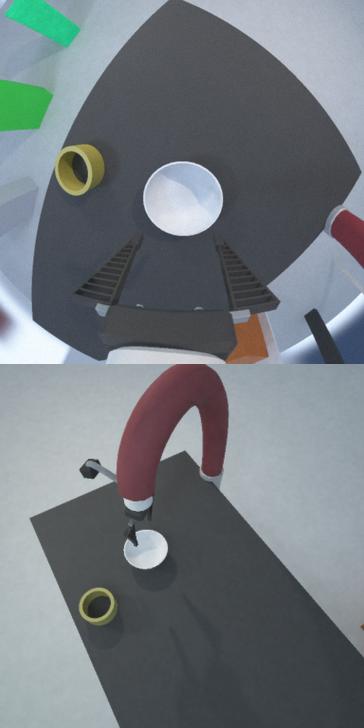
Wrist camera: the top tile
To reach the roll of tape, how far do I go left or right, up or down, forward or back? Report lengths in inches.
Left: 9 inches / up: 2 inches / forward: 5 inches
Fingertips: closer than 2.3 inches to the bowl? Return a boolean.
False
